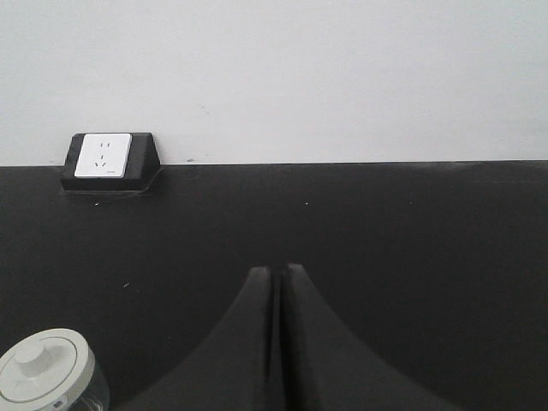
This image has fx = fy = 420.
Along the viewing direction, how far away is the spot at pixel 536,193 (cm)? 63.4 centimetres
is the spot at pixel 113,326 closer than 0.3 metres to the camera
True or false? false
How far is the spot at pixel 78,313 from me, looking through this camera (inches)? 19.8 inches
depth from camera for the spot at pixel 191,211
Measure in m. 0.662 metres
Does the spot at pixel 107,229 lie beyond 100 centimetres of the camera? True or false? false
